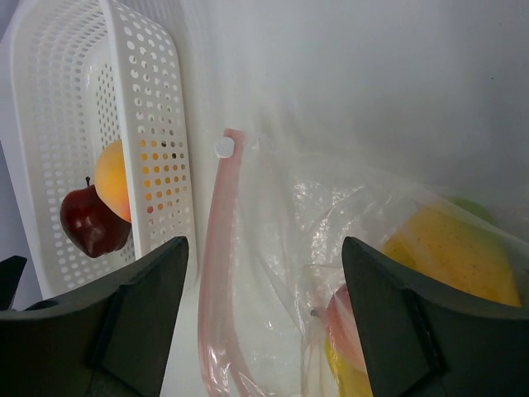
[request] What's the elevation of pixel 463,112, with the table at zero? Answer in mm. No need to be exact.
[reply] Approximately 0mm
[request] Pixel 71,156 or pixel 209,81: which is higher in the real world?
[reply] Pixel 71,156
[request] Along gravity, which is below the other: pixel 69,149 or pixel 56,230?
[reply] Pixel 69,149
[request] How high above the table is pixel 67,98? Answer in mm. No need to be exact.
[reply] Approximately 32mm
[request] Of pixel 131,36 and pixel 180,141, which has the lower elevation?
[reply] Pixel 180,141
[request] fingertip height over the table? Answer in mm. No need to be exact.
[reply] Approximately 117mm
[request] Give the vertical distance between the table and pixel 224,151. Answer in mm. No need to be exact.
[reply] Approximately 57mm
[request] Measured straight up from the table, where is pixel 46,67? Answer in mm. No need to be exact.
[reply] Approximately 53mm
